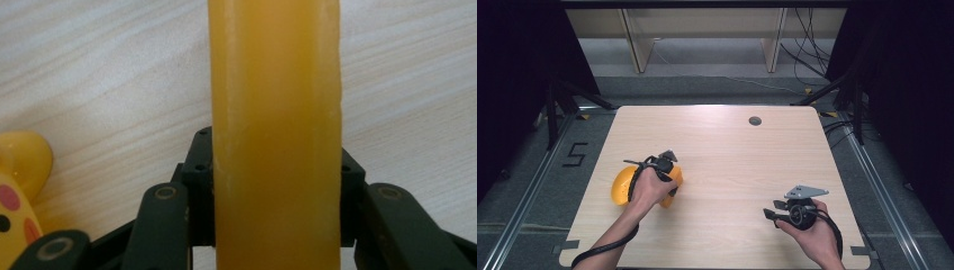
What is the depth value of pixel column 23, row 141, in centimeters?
Roughly 11.7 centimeters from the viewpoint.

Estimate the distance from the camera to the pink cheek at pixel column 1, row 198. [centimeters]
9.1 centimeters or so.

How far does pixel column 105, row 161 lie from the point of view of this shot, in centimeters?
Close to 13.6 centimeters.

